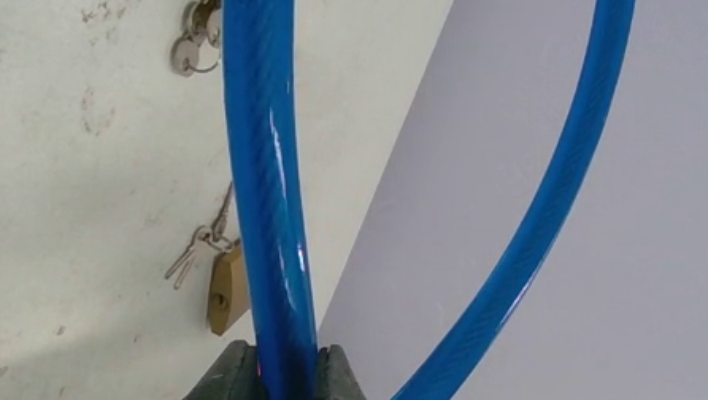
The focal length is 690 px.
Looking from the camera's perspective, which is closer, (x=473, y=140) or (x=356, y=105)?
(x=356, y=105)

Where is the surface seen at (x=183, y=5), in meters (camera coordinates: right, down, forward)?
(-0.080, -0.090, 0.327)

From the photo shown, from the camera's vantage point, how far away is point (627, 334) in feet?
2.505

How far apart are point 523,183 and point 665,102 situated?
167mm

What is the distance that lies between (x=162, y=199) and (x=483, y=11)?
0.545m

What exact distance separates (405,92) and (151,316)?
1.348 feet

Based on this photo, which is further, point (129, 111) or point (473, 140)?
point (473, 140)

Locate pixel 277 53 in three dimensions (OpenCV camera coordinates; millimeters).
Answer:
(-12, -23, 111)

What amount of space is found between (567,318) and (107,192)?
0.595 meters

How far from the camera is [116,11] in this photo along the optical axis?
28.5 centimetres

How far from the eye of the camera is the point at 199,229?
0.425 meters

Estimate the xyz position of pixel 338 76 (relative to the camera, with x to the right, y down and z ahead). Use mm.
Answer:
(-13, -93, 544)

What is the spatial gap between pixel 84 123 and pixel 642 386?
0.680 m

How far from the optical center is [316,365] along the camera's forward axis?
121 millimetres

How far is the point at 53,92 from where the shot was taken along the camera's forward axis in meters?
0.268

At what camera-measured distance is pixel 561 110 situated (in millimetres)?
789

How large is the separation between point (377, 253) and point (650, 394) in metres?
0.344

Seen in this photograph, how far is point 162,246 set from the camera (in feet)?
1.286

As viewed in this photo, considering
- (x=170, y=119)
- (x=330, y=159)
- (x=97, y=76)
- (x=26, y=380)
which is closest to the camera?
(x=97, y=76)

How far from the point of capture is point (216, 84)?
382mm

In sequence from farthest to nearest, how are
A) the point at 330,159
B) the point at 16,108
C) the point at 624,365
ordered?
the point at 624,365 > the point at 330,159 > the point at 16,108

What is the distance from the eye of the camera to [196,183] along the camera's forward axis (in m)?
0.399

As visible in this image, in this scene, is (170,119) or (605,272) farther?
(605,272)
